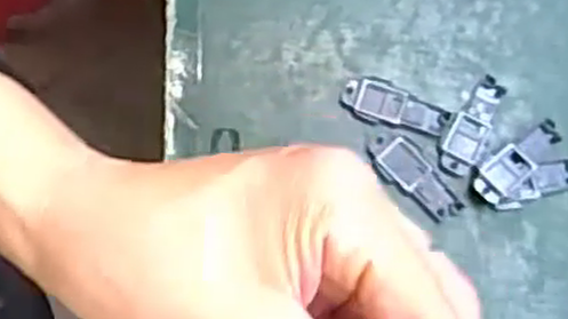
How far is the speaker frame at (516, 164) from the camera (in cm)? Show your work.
Opposite edges: (476, 192), (560, 136)
Physical span ~ 3.7 cm
Apparent span = sqrt((560 - 476)**2 + (192 - 136)**2) = 101 px
Focal length ~ 850 px
Depth = focal length * physical span / apparent span = 850 * 3.7 / 101 = 31.1 cm
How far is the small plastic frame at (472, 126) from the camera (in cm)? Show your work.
Opposite edges: (493, 76), (450, 175)
Physical span ~ 4.0 cm
Apparent span = sqrt((493 - 450)**2 + (175 - 76)**2) = 108 px
Depth = focal length * physical span / apparent span = 850 * 4.0 / 108 = 31.5 cm
